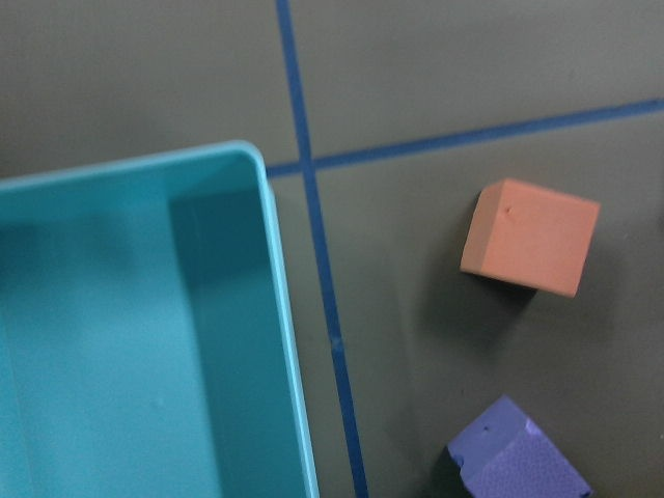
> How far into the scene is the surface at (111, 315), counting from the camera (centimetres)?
37.4 cm
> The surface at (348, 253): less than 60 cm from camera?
Yes
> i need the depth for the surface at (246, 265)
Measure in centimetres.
37.1 cm
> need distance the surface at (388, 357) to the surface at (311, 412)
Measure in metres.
0.074 m
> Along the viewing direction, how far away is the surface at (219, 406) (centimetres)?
37.5 cm
